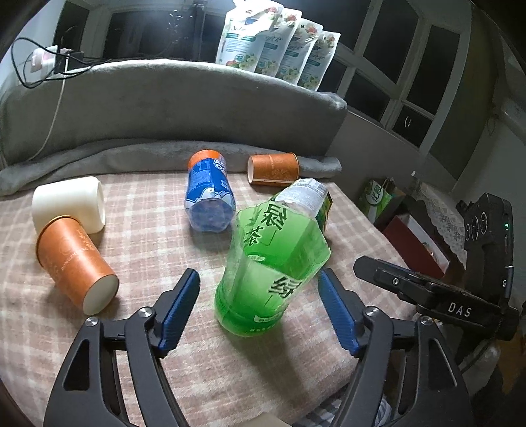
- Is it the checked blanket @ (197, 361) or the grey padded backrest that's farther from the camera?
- The grey padded backrest
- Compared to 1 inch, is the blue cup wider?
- Yes
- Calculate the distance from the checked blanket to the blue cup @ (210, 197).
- 6.7 inches
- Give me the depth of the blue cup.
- 8.7 inches
